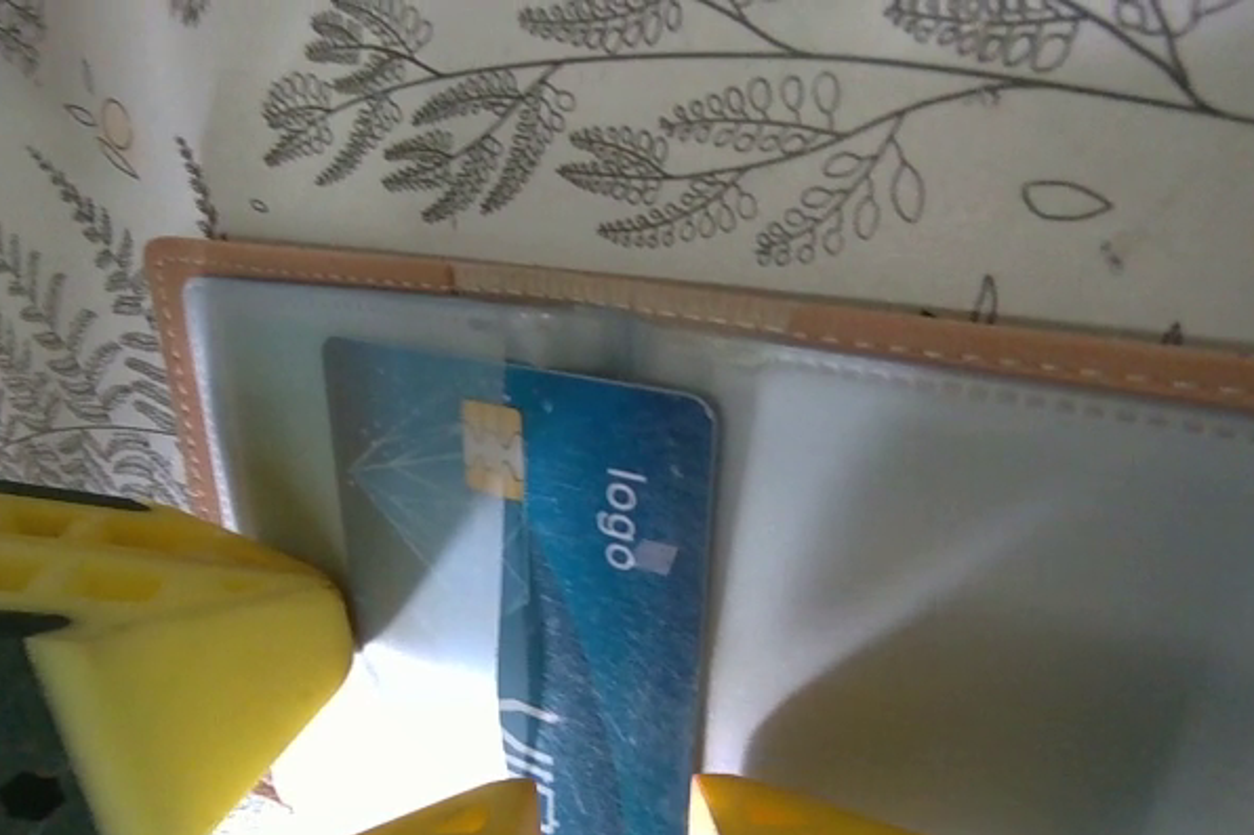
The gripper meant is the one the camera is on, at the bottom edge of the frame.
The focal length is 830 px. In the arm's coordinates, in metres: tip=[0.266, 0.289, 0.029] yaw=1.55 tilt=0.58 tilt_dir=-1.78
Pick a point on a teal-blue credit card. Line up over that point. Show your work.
Teal-blue credit card: pixel (602, 560)
Where the gripper would land: (673, 754)
Offset right in the image ≈ -0.009 m
Offset up in the image ≈ 0.025 m
Image right, in the arm's axes = (cos(yaw), sin(yaw)) = (cos(1.55), sin(1.55)) = (0.021, 1.000)
Image up, in the arm's axes = (-sin(yaw), cos(yaw)) = (-1.000, 0.021)
Move = offset right * image right + offset up * image up = -0.009 * (0.021, 1.000) + 0.025 * (-1.000, 0.021) = (-0.025, -0.008) m
New position = tip + move = (0.266, 0.289) + (-0.025, -0.008) = (0.241, 0.281) m
Distance to move = sqrt((-0.025)^2 + (-0.008)^2) = 0.026 m
Lined up before moving (within 0.02 m)? 0.026 >= 0.02, so no
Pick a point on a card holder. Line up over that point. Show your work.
Card holder: pixel (832, 331)
Where the gripper would land: (673, 754)
Offset right in the image ≈ 0.017 m
Offset up in the image ≈ 0.053 m
Image right, in the arm's axes = (cos(yaw), sin(yaw)) = (cos(1.55), sin(1.55)) = (0.021, 1.000)
Image up, in the arm's axes = (-sin(yaw), cos(yaw)) = (-1.000, 0.021)
Move = offset right * image right + offset up * image up = 0.017 * (0.021, 1.000) + 0.053 * (-1.000, 0.021) = (-0.053, 0.018) m
New position = tip + move = (0.266, 0.289) + (-0.053, 0.018) = (0.213, 0.307) m
Distance to move = sqrt((-0.053)^2 + 0.018^2) = 0.056 m
Lined up before moving (within 0.02 m)? 0.056 >= 0.02, so no
